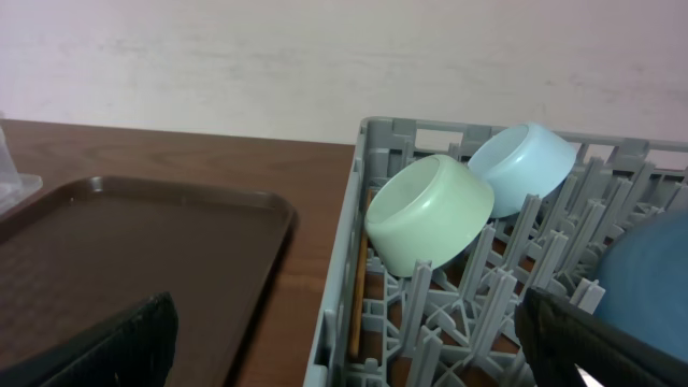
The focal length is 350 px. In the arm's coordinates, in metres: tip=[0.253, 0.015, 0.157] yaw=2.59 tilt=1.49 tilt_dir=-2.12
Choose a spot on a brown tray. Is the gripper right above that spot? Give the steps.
Brown tray: at (130, 247)
Going straight down, the gripper lands: below the image
Gap right in the image ≈ -0.216 m
Gap up in the image ≈ 0.216 m
Image right, in the arm's axes = (cos(yaw), sin(yaw)) = (cos(2.59), sin(2.59)) = (-0.852, 0.524)
Image up, in the arm's axes = (-sin(yaw), cos(yaw)) = (-0.524, -0.852)
Move = gap right × image right + gap up × image up = -0.216 × (-0.852, 0.524) + 0.216 × (-0.524, -0.852) = (0.071, -0.297) m
Goal = tip + move = (0.253, 0.015) + (0.071, -0.297) = (0.324, -0.282) m
Distance to move = √(0.071² + (-0.297)²) = 0.305 m
Lined up (within 0.02 m)? 0.305 ≥ 0.02, so no
